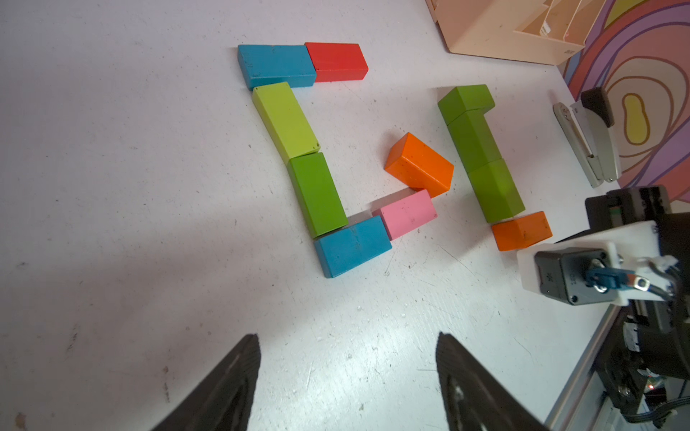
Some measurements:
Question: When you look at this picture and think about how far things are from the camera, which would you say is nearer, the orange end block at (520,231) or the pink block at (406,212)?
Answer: The closer one is the pink block.

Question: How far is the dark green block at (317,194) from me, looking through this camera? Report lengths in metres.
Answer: It's 0.189 metres away.

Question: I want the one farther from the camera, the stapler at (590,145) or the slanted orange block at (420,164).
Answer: I think the stapler.

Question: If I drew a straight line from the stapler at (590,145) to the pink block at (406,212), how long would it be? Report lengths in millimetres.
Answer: Best guess: 423 millimetres.

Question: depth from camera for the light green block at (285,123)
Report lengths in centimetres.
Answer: I'd say 19.3 centimetres.

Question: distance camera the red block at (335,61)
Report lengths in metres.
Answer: It's roughly 0.229 metres from the lens.

